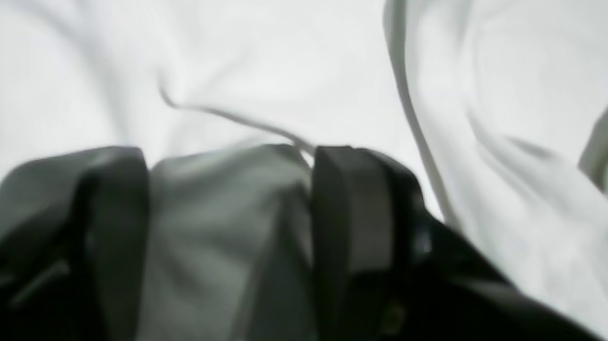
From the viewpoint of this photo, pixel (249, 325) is 4.5 in away.
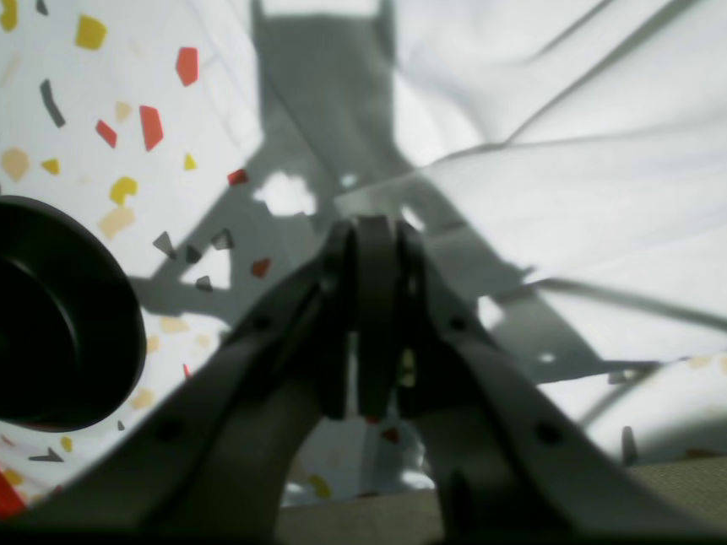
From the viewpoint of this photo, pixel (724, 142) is 4.2 in away.
